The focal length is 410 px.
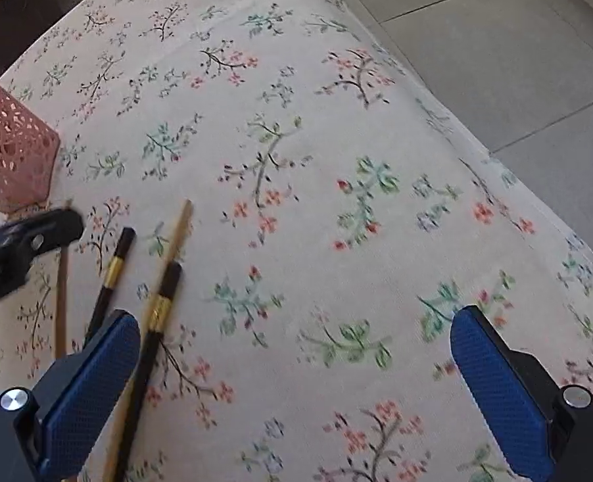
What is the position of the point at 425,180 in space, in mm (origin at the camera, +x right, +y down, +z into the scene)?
(67, -31, 203)

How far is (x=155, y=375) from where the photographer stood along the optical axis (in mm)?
213

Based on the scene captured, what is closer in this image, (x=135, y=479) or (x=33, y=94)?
(x=135, y=479)

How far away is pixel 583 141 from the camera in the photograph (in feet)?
1.405

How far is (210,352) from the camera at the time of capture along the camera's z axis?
208 mm

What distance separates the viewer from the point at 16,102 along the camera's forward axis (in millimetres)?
266

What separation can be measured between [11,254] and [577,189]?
545 mm

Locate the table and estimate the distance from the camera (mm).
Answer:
(369, 137), 222 mm

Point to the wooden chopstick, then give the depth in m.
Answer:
(60,295), 0.255 m

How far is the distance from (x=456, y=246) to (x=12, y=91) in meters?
0.501

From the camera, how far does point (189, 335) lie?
215mm

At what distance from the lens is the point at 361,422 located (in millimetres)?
175

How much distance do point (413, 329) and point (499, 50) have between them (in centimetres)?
52.5

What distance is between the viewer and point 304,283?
0.206 meters

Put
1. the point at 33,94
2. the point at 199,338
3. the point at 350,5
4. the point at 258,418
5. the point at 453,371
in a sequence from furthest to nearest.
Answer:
the point at 350,5, the point at 33,94, the point at 199,338, the point at 258,418, the point at 453,371

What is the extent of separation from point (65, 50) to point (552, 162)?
0.603 meters

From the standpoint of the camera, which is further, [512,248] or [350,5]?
[350,5]

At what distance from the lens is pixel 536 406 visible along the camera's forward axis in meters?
0.068

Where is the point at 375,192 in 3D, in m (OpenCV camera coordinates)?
(0.041, -0.025, 0.210)
